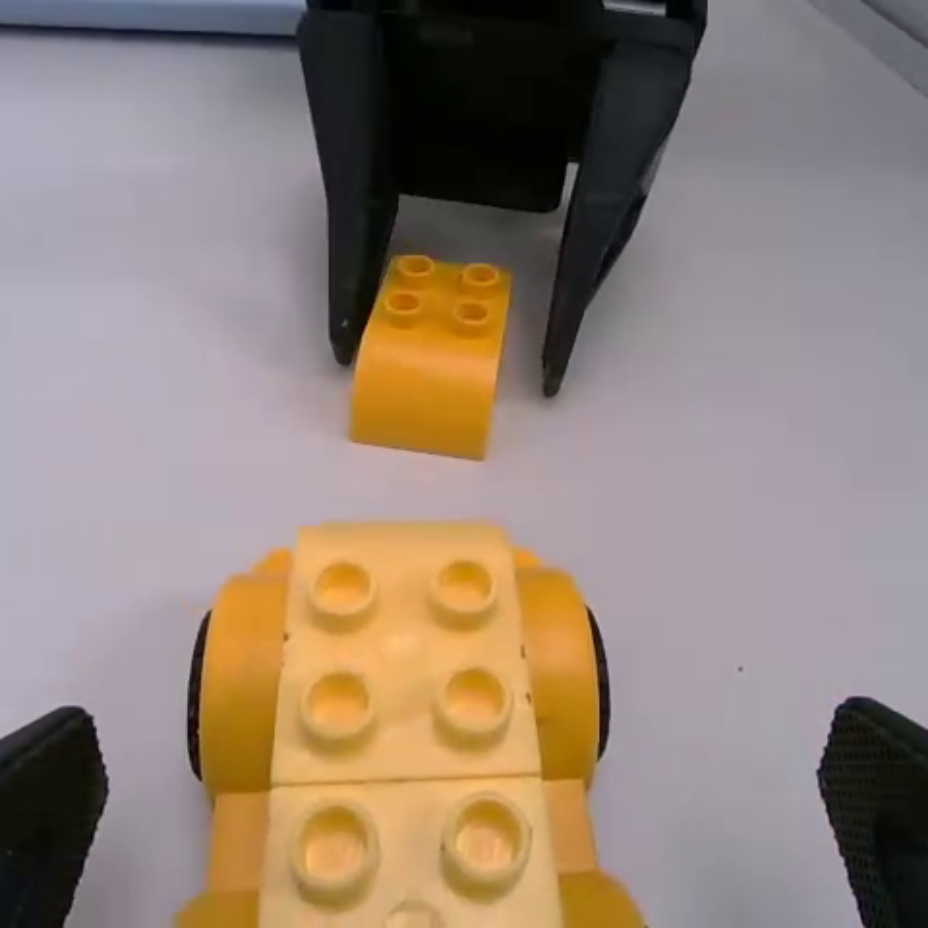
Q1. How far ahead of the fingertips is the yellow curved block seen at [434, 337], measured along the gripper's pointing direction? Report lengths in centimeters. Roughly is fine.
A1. 10 cm

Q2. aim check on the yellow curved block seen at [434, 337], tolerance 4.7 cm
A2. Yes

